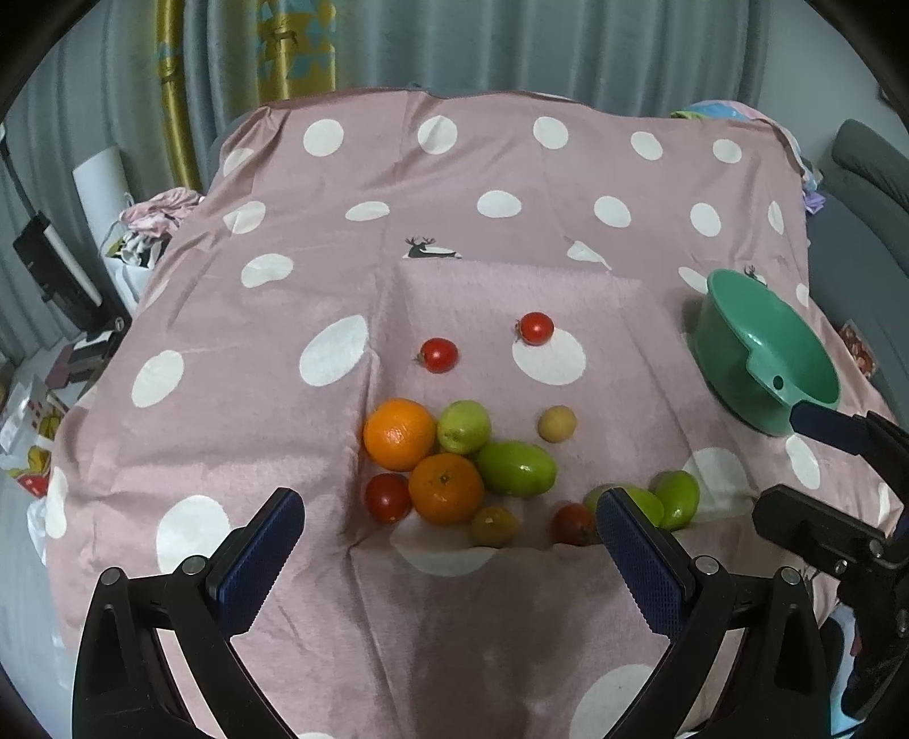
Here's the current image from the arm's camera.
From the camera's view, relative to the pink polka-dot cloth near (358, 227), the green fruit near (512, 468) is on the right.
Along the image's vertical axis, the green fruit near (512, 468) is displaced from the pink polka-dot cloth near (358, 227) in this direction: down.
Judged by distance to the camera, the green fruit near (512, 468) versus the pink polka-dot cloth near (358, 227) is closer.
